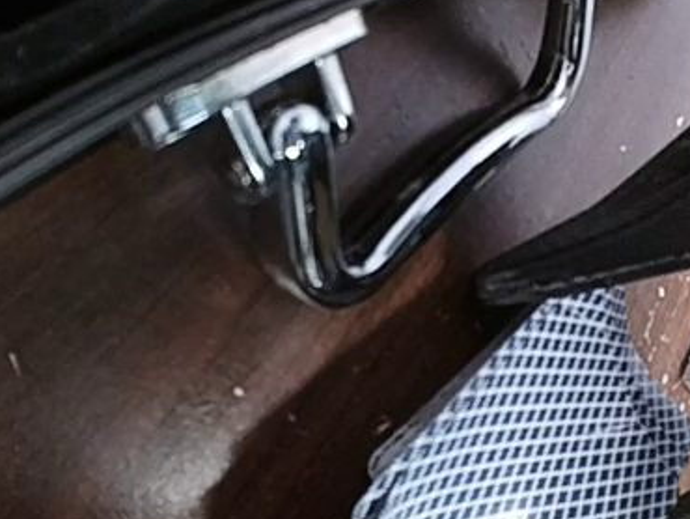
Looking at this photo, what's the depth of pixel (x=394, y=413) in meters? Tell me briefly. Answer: Somewhere near 0.11 metres.
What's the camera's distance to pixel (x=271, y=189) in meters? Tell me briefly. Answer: Around 0.07 metres.
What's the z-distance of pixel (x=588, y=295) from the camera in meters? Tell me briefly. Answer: Roughly 0.13 metres.
